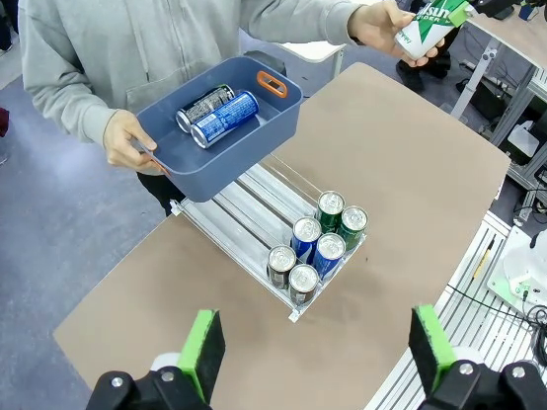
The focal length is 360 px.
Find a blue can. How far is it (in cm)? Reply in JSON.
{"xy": [235, 112], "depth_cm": 63.5}
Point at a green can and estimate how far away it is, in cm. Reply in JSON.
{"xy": [353, 220], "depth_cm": 66.4}
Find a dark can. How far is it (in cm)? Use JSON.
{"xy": [215, 97], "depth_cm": 64.8}
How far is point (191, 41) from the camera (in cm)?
61.9
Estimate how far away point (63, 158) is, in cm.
180.7
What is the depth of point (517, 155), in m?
2.011
